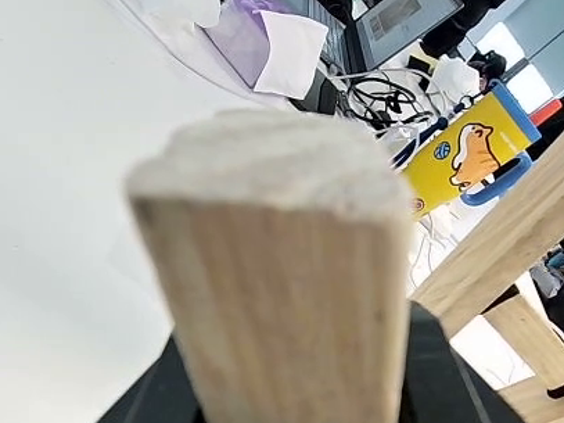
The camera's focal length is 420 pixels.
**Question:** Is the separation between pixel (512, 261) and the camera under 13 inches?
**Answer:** yes

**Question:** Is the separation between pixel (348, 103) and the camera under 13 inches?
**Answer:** no

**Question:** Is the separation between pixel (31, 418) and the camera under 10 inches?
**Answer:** yes

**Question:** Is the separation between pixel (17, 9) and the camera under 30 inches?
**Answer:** yes

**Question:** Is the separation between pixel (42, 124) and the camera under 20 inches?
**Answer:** yes

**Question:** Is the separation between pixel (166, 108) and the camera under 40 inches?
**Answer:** yes

